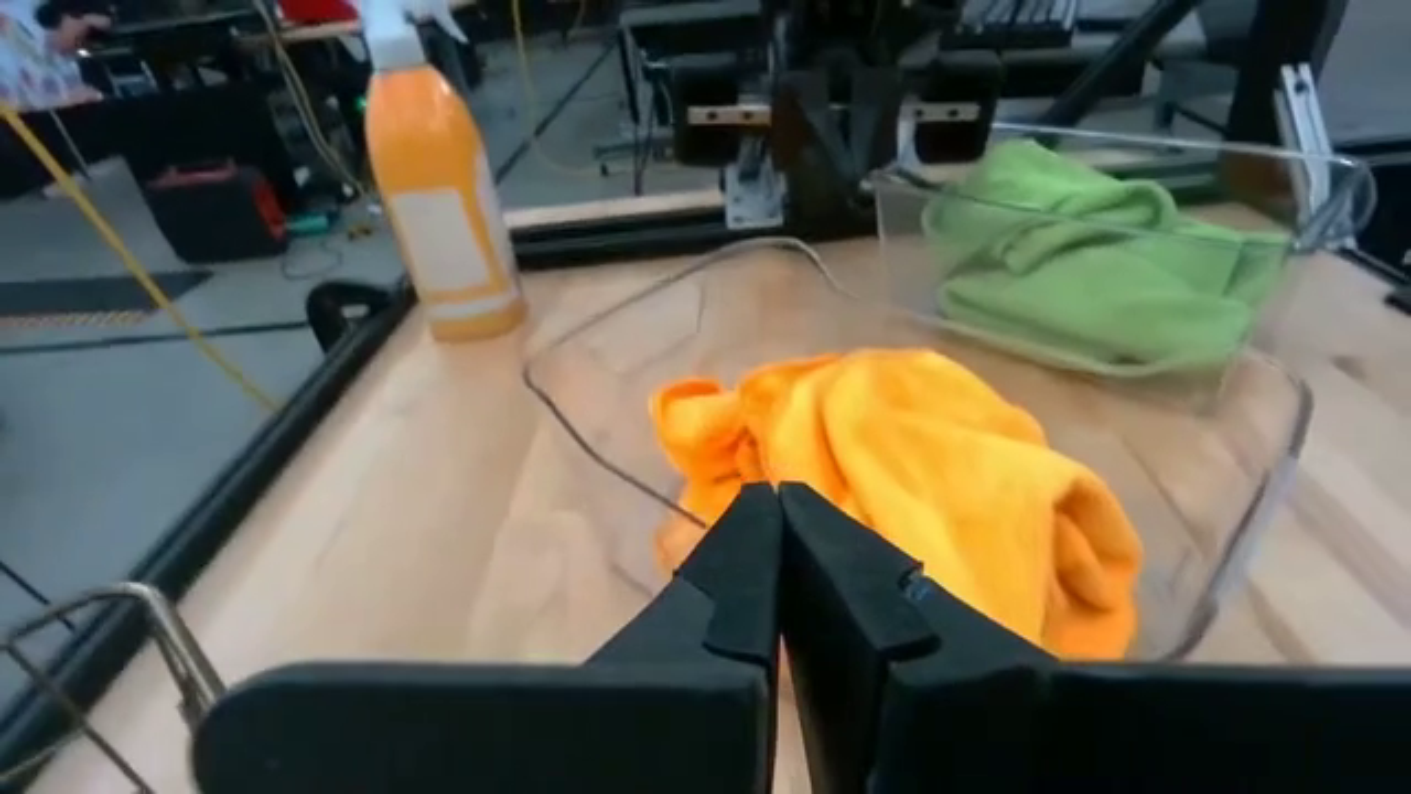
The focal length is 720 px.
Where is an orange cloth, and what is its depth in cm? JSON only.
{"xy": [878, 426], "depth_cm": 27.1}
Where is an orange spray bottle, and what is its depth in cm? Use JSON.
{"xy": [433, 175], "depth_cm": 49.6}
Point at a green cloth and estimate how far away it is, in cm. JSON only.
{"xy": [1105, 285], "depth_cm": 40.8}
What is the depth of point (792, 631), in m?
0.094
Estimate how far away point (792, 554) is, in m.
0.088
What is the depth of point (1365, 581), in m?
0.289
